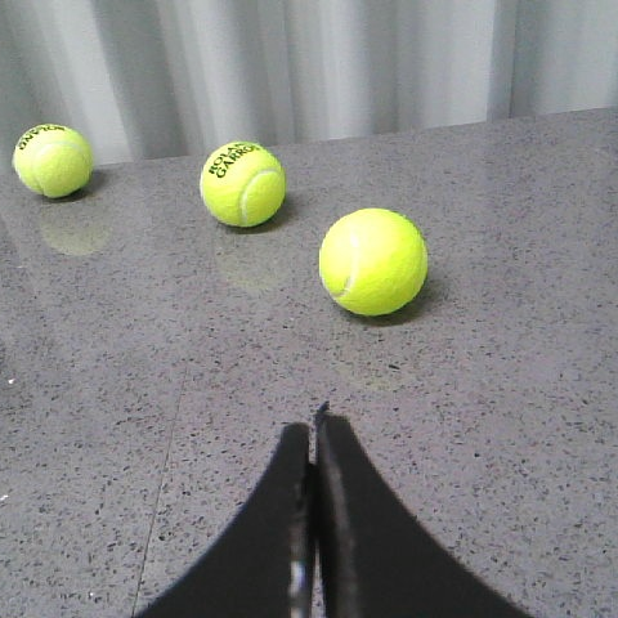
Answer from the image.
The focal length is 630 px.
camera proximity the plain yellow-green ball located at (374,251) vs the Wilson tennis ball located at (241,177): plain yellow-green ball
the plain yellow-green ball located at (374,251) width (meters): 0.064
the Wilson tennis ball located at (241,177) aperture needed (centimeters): 6.6
